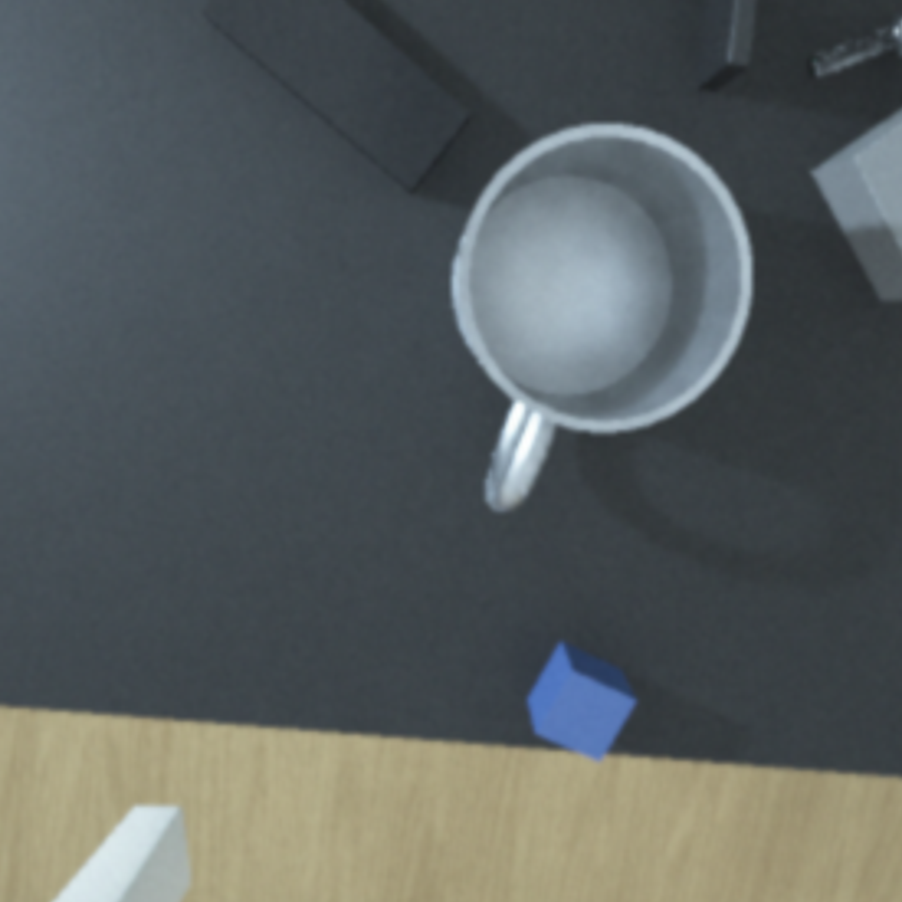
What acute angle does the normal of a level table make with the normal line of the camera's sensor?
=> ~10 deg
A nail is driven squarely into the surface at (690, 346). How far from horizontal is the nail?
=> ~0 deg
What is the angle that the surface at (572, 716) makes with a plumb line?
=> ~89 deg
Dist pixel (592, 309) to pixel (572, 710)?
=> ~15.0 centimetres
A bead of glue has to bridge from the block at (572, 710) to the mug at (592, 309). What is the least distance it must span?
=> ~7.2 centimetres
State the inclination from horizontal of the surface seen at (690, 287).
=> ~90 deg
